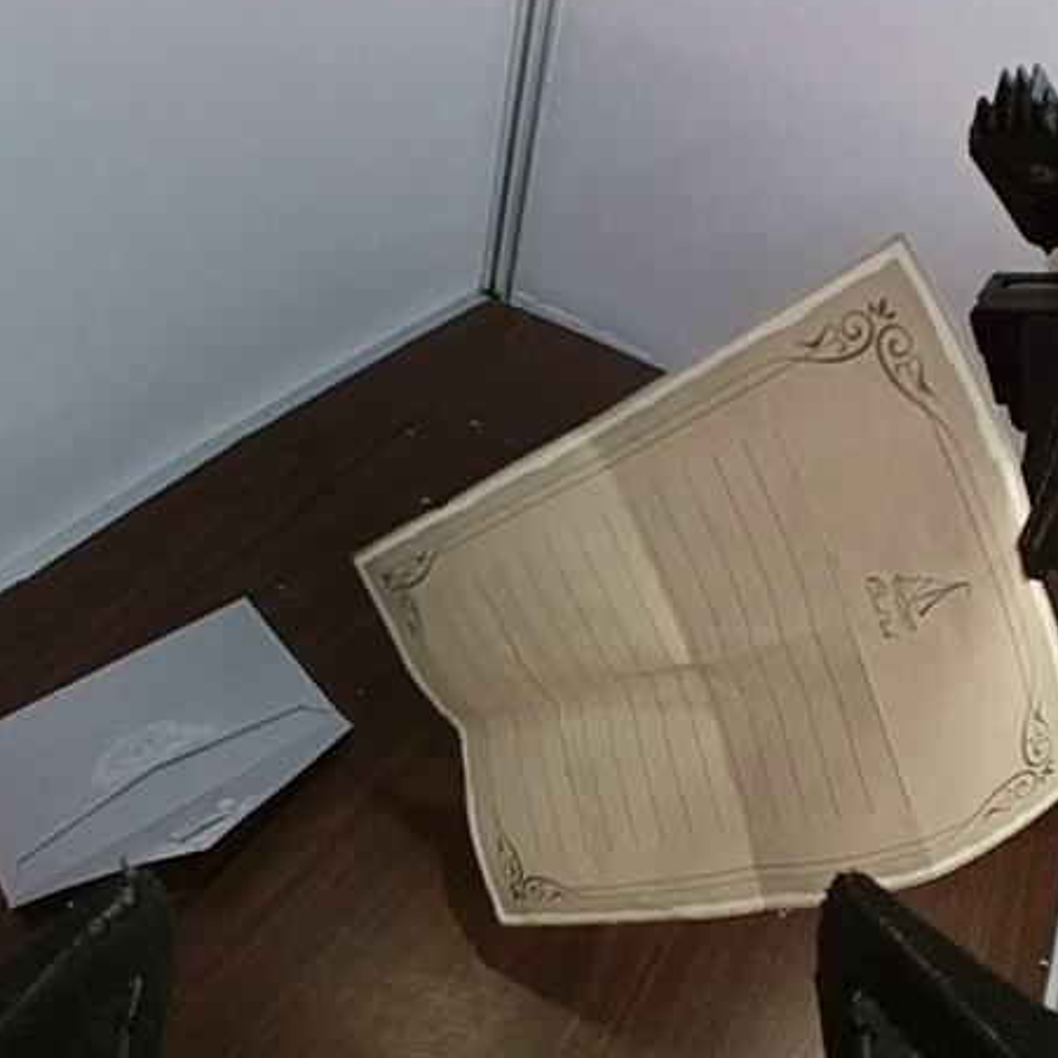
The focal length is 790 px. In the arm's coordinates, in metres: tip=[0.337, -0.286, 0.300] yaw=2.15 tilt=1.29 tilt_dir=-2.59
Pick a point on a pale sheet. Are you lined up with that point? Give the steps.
Pale sheet: pixel (735, 641)
Where the gripper would land if it went straight down: below the image
Error right in the image: about 0.082 m
Error up in the image: about 0.121 m
Image right, in the arm's axes = (cos(yaw), sin(yaw)) = (cos(2.15), sin(2.15)) = (-0.547, 0.837)
Image up, in the arm's axes = (-sin(yaw), cos(yaw)) = (-0.837, -0.547)
Move = error right * image right + error up * image up = 0.082 * (-0.547, 0.837) + 0.121 * (-0.837, -0.547) = (-0.146, 0.002) m
New position = tip + move = (0.337, -0.286) + (-0.146, 0.002) = (0.191, -0.284) m
Length of the move = sqrt((-0.146)^2 + 0.002^2) = 0.146 m
Lined up (within 0.02 m)? 0.146 >= 0.02, so no
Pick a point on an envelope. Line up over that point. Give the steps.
Envelope: pixel (141, 763)
Where the gripper would land if it went straight down: below the image
Error right in the image: about -0.172 m
Error up in the image: about 0.177 m
Image right, in the arm's axes = (cos(yaw), sin(yaw)) = (cos(2.15), sin(2.15)) = (-0.547, 0.837)
Image up, in the arm's axes = (-sin(yaw), cos(yaw)) = (-0.837, -0.547)
Move = error right * image right + error up * image up = -0.172 * (-0.547, 0.837) + 0.177 * (-0.837, -0.547) = (-0.054, -0.241) m
New position = tip + move = (0.337, -0.286) + (-0.054, -0.241) = (0.283, -0.527) m
Length of the move = sqrt((-0.054)^2 + (-0.241)^2) = 0.247 m
Lined up before the move (within 0.02 m)? 0.247 >= 0.02, so no
